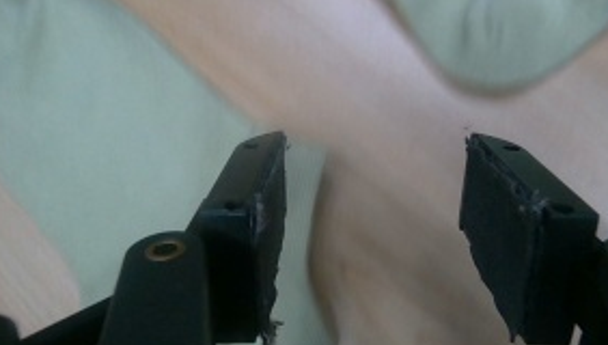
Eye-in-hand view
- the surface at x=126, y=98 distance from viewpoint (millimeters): 171
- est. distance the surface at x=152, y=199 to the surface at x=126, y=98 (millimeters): 41
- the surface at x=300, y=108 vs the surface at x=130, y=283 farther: surface at x=300, y=108
